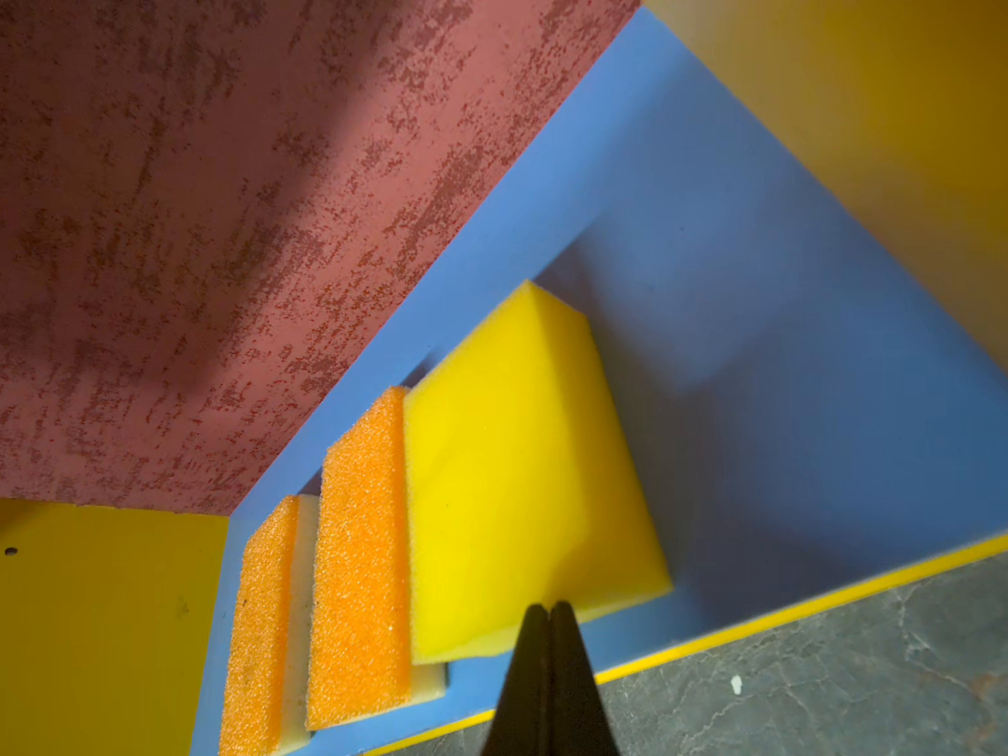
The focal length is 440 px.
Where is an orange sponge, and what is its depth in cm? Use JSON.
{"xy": [365, 678], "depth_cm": 15.5}
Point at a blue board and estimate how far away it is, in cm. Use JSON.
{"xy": [838, 443], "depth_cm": 9.1}
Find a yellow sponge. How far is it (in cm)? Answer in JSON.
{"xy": [526, 502], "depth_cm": 10.9}
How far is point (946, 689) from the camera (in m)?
0.170
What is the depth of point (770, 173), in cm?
11.8
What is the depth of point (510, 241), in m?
0.199
